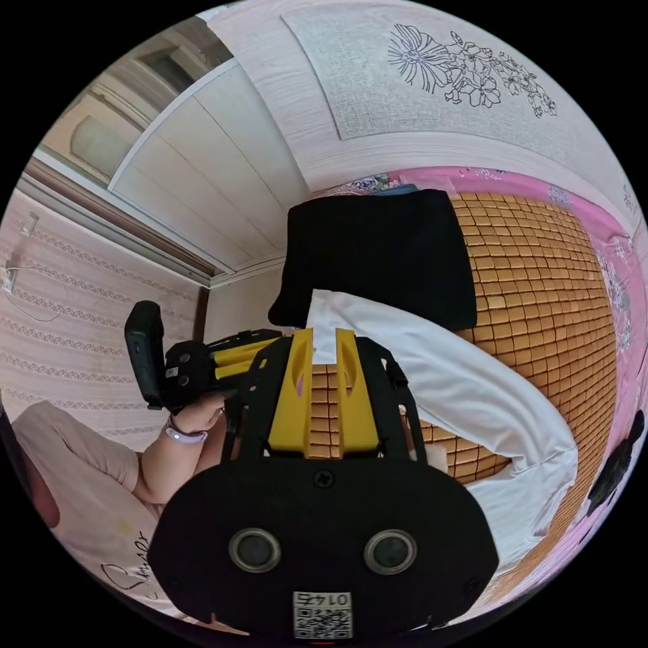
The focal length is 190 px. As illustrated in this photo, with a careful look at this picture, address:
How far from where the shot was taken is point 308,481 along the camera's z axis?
0.043 metres

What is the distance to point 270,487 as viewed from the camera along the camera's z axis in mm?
41

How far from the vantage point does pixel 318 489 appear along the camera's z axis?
4.1 centimetres

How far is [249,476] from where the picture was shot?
4.3 cm

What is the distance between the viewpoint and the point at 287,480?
43 mm

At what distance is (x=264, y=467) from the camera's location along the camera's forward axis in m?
0.046

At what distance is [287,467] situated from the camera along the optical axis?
0.046 m

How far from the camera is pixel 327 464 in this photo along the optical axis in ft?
0.157

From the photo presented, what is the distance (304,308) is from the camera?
311 mm
